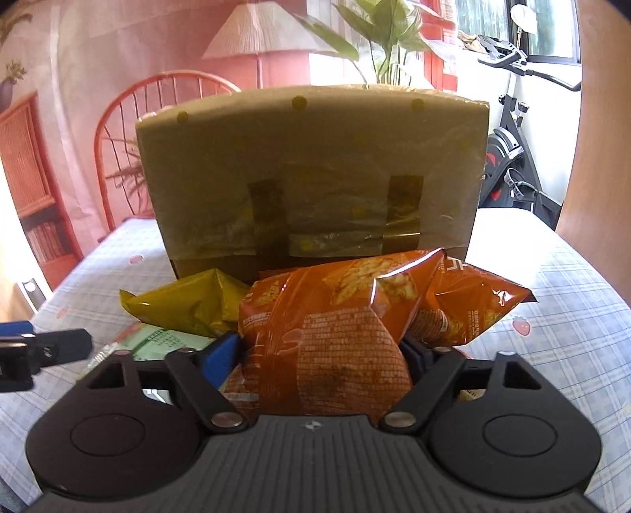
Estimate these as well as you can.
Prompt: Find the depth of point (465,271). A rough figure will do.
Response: 8 inches

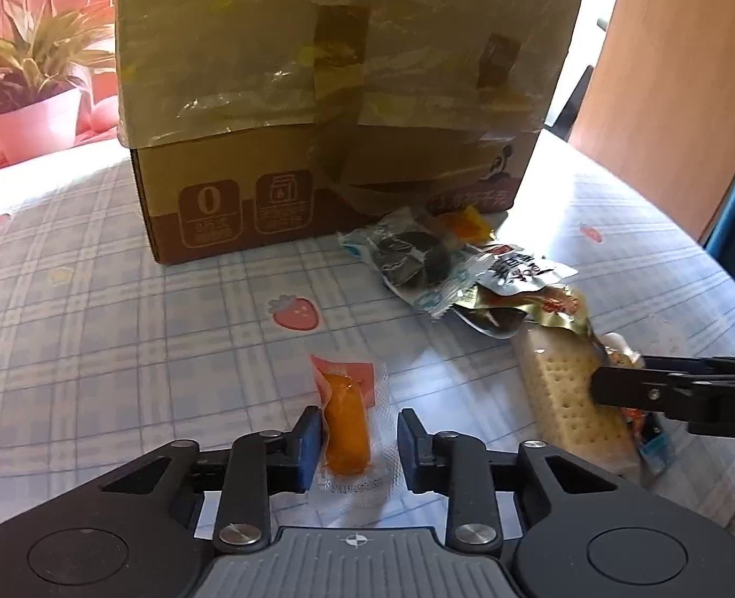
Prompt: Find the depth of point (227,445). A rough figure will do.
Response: 6 inches

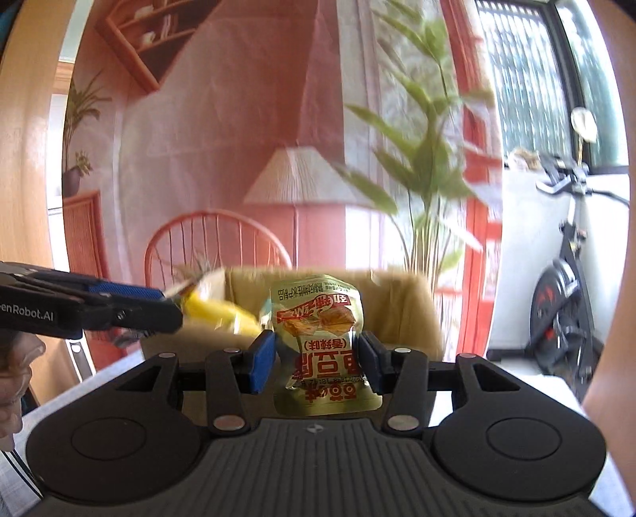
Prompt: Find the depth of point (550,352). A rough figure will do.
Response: 38 inches

